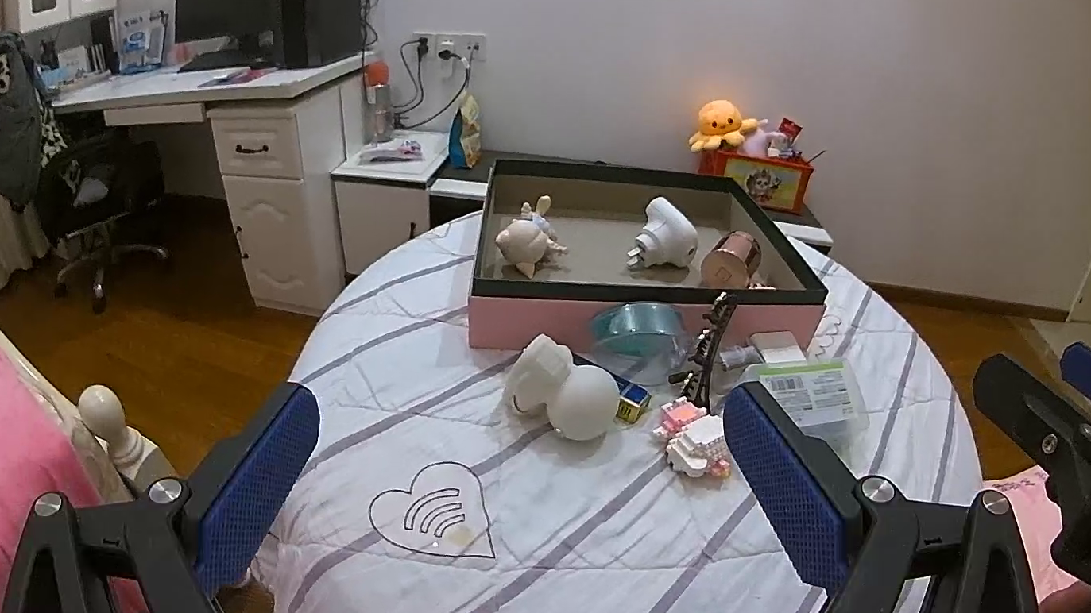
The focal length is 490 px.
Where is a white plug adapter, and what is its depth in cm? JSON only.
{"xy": [660, 243], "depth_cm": 43.3}
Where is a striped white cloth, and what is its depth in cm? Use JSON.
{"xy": [529, 557], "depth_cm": 21.0}
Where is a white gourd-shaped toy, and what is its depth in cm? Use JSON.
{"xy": [565, 390], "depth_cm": 27.4}
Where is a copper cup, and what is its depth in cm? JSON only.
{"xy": [732, 263], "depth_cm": 39.7}
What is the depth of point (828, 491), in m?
0.063
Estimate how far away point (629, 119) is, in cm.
152.3
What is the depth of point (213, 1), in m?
1.333
